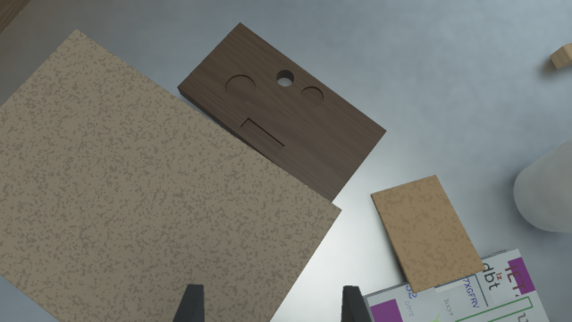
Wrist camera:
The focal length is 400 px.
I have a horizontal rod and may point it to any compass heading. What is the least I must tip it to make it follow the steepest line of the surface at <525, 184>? About 82°.
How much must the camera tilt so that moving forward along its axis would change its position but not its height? About 75°.
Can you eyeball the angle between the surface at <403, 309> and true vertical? About 90°.
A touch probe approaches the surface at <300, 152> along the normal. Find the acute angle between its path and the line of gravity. About 0°.
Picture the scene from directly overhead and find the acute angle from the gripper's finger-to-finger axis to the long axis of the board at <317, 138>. About 38°.
